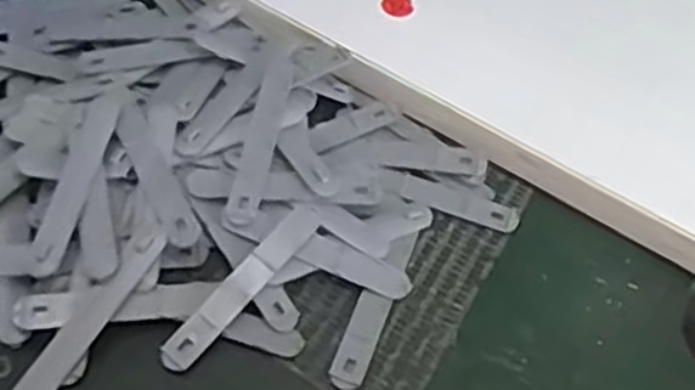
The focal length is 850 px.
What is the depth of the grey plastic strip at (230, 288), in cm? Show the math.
Edge pixels: (315, 208), (166, 368)
Real size: about 10.0 cm
Apparent size = sqrt((315 - 166)^2 + (368 - 208)^2) = 219 px
Depth = focal length * real size / apparent size = 850 * 10.0 / 219 = 38.8 cm
